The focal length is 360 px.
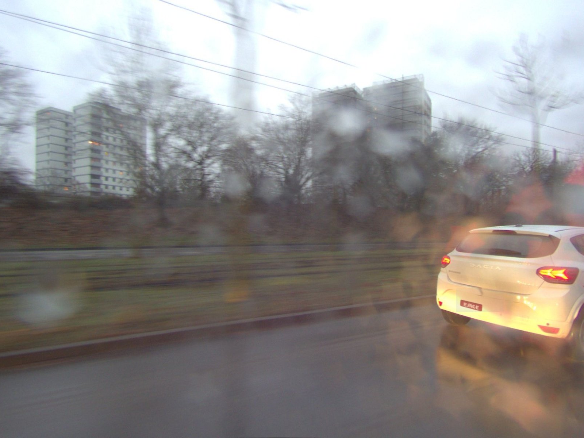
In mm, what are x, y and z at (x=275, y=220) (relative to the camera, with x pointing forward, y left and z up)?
(31945, 1519, -141)

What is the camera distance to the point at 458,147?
25105 mm

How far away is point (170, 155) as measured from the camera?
29.0m

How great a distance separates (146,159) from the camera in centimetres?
2375

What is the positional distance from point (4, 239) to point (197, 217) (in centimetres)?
1239

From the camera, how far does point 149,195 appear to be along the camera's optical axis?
29.4m

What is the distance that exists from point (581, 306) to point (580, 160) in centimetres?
4069

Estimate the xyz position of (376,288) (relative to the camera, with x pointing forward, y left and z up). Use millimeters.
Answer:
(7119, -1670, -1317)

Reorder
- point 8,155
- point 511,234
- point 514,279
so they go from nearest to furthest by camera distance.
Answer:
point 514,279 → point 511,234 → point 8,155

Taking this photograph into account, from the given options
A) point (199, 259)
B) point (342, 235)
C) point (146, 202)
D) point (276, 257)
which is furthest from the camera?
point (342, 235)

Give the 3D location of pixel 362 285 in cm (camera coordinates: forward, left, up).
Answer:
(753, -146, -133)

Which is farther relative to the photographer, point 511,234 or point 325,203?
point 325,203

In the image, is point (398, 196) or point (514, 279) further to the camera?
point (398, 196)

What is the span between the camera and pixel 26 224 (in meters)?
20.8

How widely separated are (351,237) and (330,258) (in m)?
18.6

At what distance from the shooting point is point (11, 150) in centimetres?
2034

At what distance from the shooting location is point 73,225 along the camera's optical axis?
22182 millimetres

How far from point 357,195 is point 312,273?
36.7 meters

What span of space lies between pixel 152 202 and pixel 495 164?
117 feet

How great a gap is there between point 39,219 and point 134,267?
16.8 metres

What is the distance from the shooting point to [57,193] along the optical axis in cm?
2599

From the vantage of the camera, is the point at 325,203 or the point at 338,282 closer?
the point at 338,282

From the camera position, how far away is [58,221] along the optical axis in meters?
22.2
